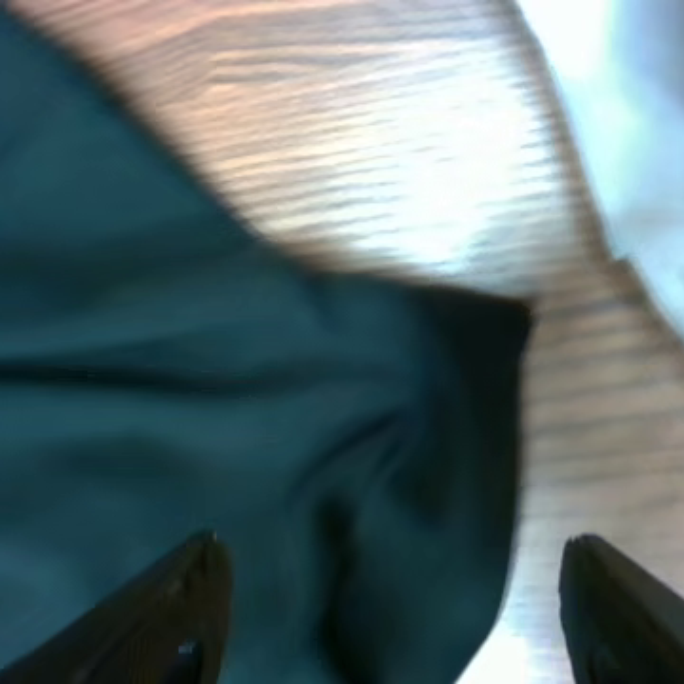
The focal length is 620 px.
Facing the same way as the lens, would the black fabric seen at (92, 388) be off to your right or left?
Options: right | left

left

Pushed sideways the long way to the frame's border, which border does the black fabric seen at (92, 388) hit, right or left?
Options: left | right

right

